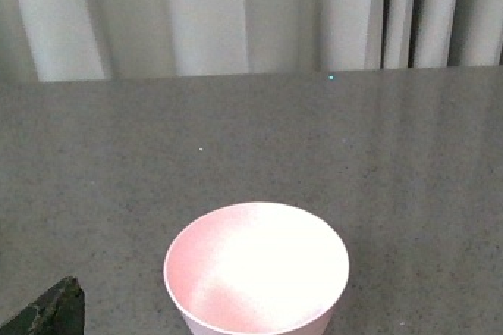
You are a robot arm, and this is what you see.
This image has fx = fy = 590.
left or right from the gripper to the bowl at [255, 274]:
Left
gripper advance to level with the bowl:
25.9 cm
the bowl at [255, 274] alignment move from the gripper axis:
Left: 2.5 cm / down: 21.9 cm
